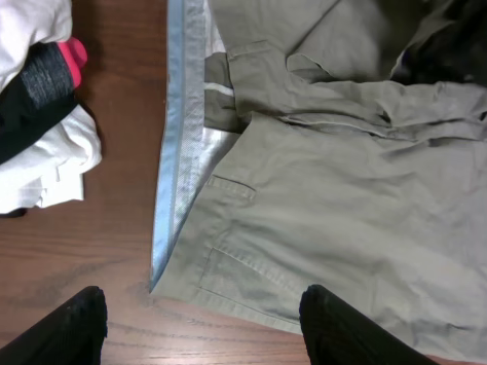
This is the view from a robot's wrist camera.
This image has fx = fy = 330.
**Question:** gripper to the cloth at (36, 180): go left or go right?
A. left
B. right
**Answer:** A.

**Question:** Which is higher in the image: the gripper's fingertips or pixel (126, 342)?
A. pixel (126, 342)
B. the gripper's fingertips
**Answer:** B.

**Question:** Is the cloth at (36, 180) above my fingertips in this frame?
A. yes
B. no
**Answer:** A.

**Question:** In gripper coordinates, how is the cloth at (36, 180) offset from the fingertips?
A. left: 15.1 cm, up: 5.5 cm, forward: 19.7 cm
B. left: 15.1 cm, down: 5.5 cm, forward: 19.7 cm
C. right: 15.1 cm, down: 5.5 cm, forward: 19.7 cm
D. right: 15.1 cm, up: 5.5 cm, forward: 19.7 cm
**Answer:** B.

